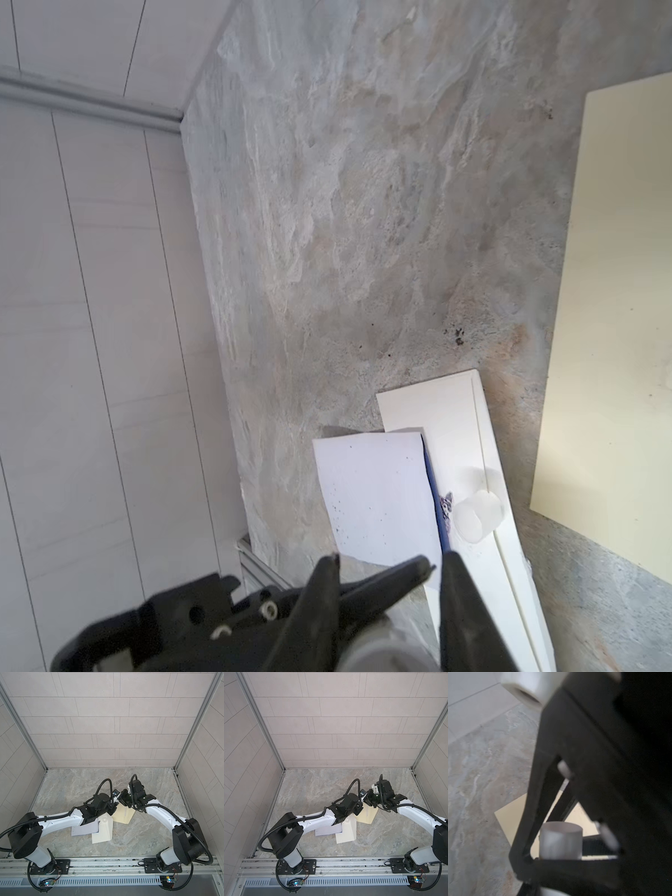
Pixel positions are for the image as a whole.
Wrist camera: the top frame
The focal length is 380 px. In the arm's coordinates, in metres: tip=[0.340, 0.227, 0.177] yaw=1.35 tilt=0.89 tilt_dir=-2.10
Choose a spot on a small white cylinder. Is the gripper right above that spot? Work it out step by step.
Small white cylinder: at (477, 516)
Where the gripper would land: (611, 413)
Offset right in the image ≈ -0.067 m
Offset up in the image ≈ -0.084 m
Image right, in the arm's axes = (cos(yaw), sin(yaw)) = (cos(1.35), sin(1.35)) = (0.219, 0.976)
Image up, in the arm's axes = (-sin(yaw), cos(yaw)) = (-0.976, 0.219)
Move = offset right * image right + offset up * image up = -0.067 * (0.219, 0.976) + (-0.084) * (-0.976, 0.219) = (0.067, -0.084) m
Target = tip + move = (0.340, 0.227) + (0.067, -0.084) = (0.407, 0.143) m
Distance to move = sqrt(0.067^2 + (-0.084)^2) = 0.107 m
Lined up (within 0.02 m)? 0.107 >= 0.02, so no
